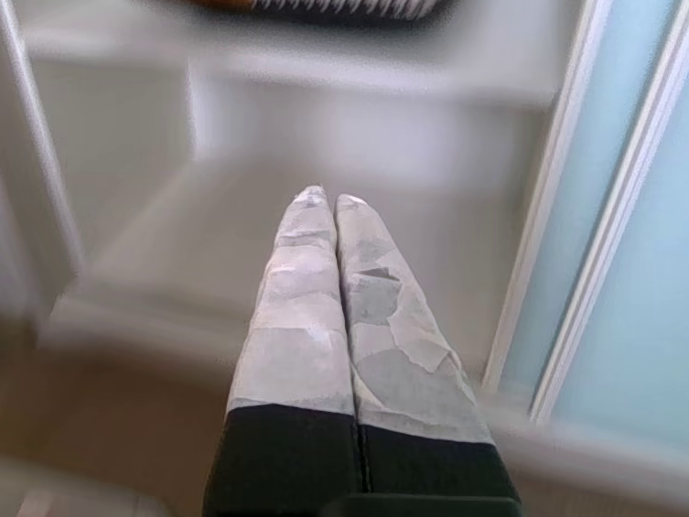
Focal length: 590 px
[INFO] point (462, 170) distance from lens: 125.6 cm
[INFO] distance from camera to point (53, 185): 96.8 cm
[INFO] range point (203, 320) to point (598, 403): 62.4 cm
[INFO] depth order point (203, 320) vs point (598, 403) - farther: point (203, 320)
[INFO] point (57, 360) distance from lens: 105.7 cm
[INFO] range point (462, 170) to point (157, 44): 70.2 cm
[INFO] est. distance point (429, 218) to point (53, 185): 73.0 cm
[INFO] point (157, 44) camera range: 76.8 cm
